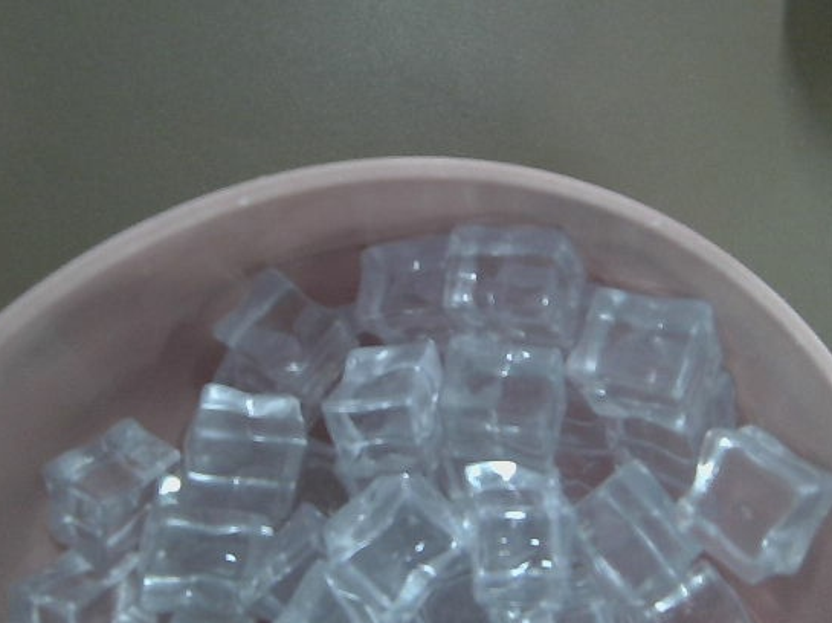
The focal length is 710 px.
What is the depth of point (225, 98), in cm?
20.7
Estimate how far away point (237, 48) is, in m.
0.207
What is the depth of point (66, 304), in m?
0.134
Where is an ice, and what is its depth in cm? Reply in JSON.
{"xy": [130, 455], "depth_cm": 15.4}
